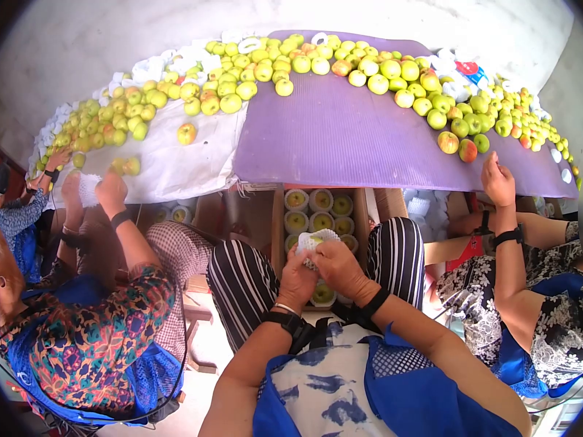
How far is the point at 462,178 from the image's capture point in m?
0.468

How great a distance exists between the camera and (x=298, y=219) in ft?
2.443

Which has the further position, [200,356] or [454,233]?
[200,356]

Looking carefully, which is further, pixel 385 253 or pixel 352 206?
pixel 352 206

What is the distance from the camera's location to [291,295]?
402 millimetres

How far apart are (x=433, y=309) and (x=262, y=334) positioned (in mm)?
751

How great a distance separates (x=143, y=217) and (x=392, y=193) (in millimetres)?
976

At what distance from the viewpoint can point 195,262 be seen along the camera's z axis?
20.86 inches

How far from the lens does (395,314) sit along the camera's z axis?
32.9 cm

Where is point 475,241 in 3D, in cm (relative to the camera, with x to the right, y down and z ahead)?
(67.8, 8.6, 61.9)

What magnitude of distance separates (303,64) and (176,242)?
0.664 m

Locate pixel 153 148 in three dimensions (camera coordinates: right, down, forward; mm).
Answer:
(-446, -226, 599)

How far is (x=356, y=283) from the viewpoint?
385 mm

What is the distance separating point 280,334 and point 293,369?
0.082m

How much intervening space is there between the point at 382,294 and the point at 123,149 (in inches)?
36.88

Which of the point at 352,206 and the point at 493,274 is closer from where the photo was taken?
the point at 493,274

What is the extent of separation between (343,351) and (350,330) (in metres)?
0.088

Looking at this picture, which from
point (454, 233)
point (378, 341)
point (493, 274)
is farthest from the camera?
point (454, 233)

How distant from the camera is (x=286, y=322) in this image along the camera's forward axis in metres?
0.366

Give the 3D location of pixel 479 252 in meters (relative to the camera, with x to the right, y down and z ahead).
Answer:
(0.692, 0.130, 0.600)

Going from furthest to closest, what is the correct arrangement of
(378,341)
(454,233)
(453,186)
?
(454,233), (453,186), (378,341)

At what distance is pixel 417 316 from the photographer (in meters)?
0.317

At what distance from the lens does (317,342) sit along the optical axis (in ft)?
1.207
